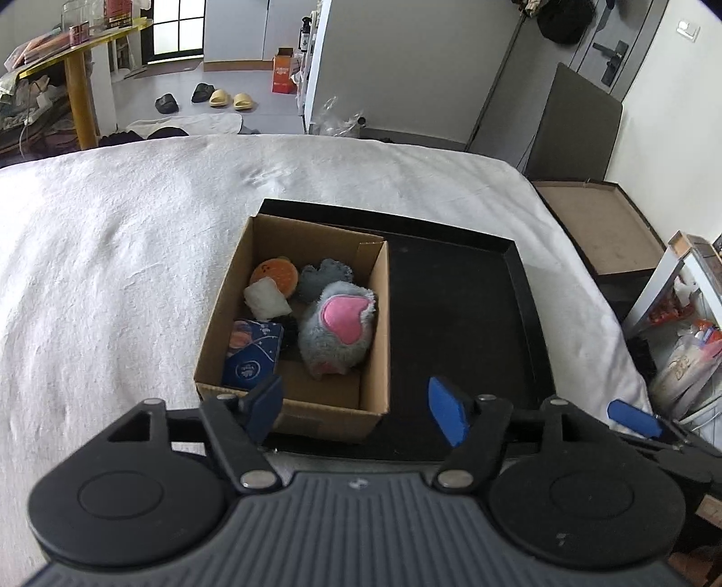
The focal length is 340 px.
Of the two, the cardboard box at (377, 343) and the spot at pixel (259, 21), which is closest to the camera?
The cardboard box at (377, 343), by the look of it.
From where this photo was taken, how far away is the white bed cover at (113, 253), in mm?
I'd estimate 390 millimeters.
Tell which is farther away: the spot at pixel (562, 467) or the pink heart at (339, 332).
That would be the pink heart at (339, 332).
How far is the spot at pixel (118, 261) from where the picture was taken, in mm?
That's 383 millimeters.
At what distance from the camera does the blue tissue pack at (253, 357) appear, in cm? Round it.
The blue tissue pack at (253, 357) sits about 30 centimeters away.
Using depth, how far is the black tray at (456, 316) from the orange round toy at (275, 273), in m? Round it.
Looks like 0.23 meters.
